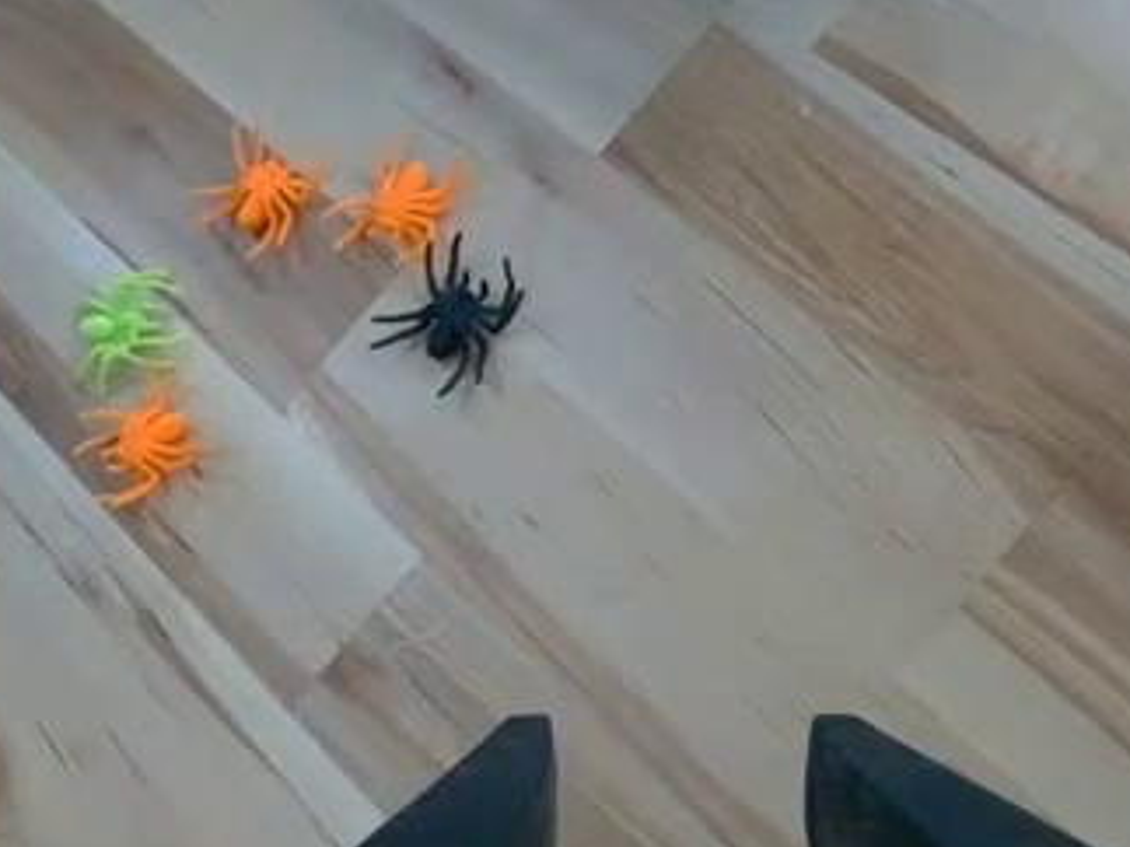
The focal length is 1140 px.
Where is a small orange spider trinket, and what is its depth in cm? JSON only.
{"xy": [407, 204], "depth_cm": 25.5}
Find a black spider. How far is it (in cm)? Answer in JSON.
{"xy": [463, 320], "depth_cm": 24.6}
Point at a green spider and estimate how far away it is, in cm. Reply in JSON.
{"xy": [127, 334], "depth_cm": 27.0}
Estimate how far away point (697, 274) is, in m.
0.234
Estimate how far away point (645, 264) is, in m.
0.237
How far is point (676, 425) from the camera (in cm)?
22.9
